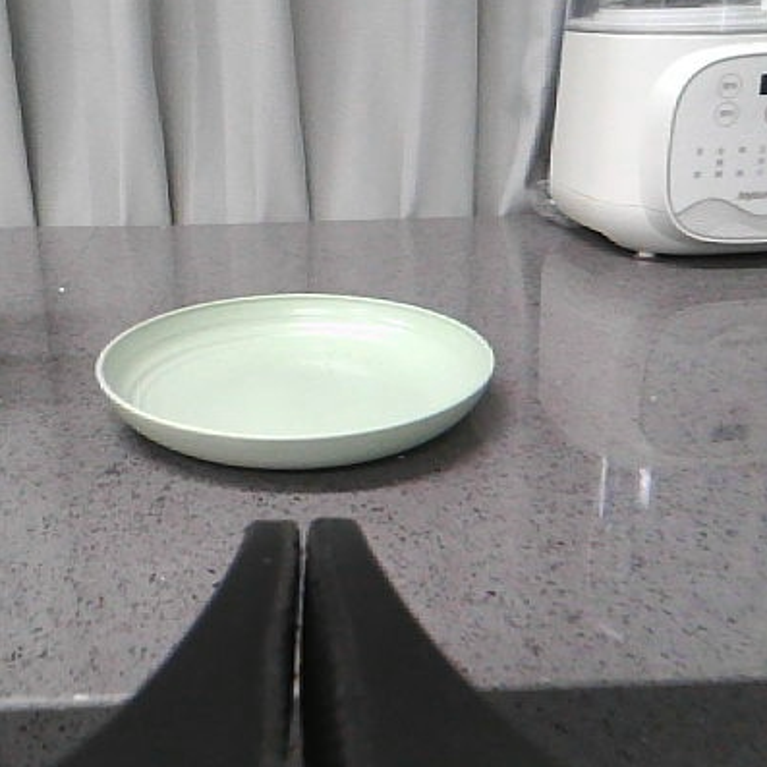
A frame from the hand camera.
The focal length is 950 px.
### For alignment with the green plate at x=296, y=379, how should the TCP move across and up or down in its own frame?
Left: 5 mm; down: 122 mm.

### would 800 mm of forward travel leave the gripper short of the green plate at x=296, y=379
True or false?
False.

